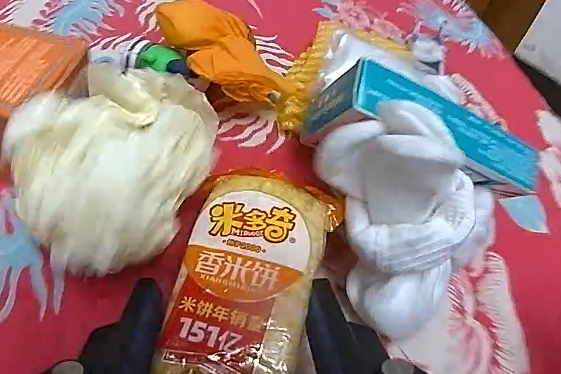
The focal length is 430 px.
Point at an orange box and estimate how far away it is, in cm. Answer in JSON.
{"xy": [4, 66], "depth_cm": 13.1}
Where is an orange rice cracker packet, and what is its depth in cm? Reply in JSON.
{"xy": [228, 346], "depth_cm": 10.1}
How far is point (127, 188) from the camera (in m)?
0.113
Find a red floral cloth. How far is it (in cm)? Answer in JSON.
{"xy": [522, 311], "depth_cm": 15.8}
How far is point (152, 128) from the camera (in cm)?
11.8
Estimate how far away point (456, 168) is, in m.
0.108
